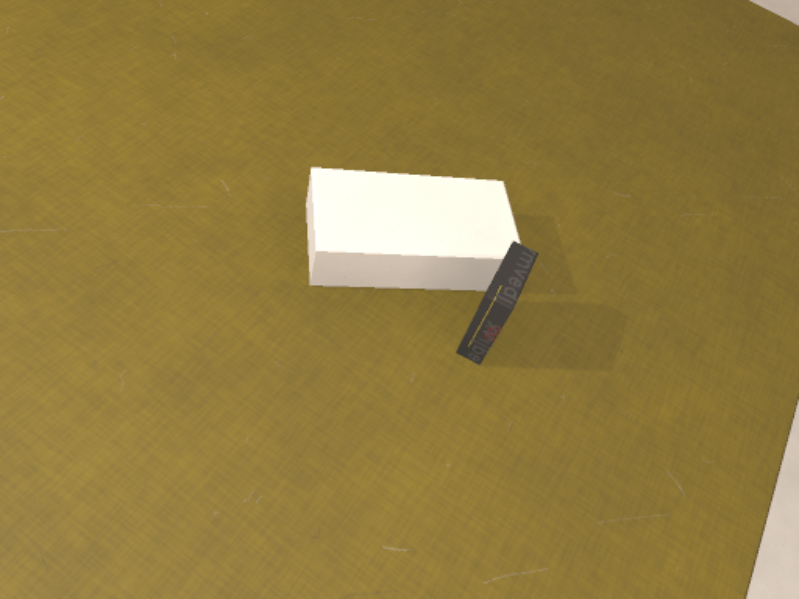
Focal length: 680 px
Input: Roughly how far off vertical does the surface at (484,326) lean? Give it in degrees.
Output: 0
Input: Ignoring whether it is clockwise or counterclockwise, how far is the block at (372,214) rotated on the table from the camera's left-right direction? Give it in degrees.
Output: 7
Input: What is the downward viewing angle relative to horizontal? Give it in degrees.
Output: 52
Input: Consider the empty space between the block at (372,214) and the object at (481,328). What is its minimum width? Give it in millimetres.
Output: 6
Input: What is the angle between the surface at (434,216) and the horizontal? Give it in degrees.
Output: 0
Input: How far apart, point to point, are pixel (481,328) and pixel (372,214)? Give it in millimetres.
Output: 84
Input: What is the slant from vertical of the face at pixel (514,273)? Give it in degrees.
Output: 90
